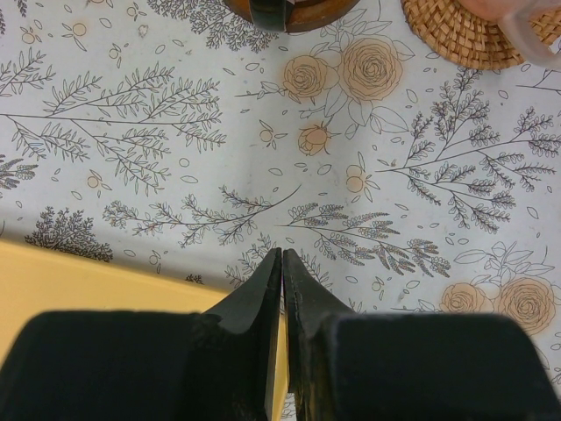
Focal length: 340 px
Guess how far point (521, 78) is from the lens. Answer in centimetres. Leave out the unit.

21

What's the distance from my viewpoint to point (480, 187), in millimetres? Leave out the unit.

215

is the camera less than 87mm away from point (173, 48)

nope

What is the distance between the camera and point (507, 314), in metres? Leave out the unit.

0.22

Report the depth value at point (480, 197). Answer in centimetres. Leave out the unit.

22

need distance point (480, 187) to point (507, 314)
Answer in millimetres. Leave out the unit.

85

